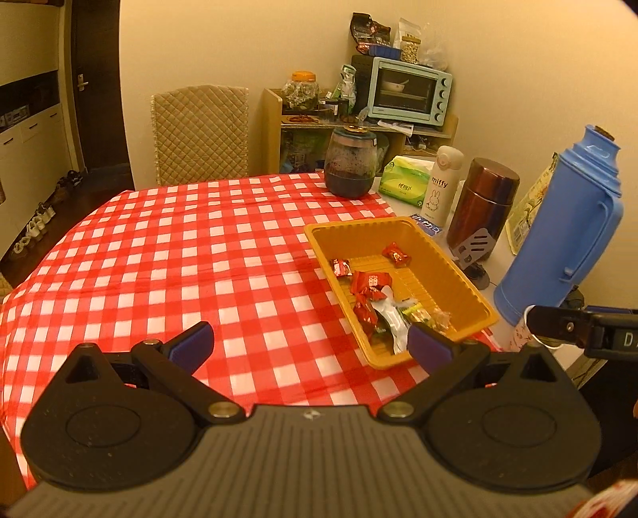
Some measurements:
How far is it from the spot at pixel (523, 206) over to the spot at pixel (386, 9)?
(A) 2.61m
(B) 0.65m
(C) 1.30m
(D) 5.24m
(C)

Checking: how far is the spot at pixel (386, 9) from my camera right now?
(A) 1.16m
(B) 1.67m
(A)

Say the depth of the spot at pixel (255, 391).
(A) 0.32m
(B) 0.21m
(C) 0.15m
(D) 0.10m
(A)

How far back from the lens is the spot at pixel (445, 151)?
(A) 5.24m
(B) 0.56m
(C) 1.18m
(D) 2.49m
(B)

